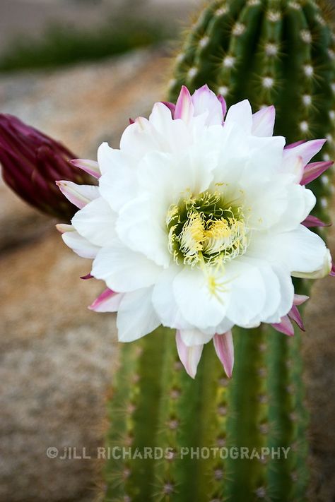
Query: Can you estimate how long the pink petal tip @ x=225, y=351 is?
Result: The longest measurement of the pink petal tip @ x=225, y=351 is around 25 millimetres.
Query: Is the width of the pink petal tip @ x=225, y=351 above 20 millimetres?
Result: No.
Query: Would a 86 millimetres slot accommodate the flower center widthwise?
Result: Yes.
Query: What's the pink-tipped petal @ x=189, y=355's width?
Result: From the image, the width of the pink-tipped petal @ x=189, y=355 is estimated at 15 millimetres.
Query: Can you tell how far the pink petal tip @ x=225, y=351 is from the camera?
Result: In this image, the depth of the pink petal tip @ x=225, y=351 is roughly 469 millimetres.
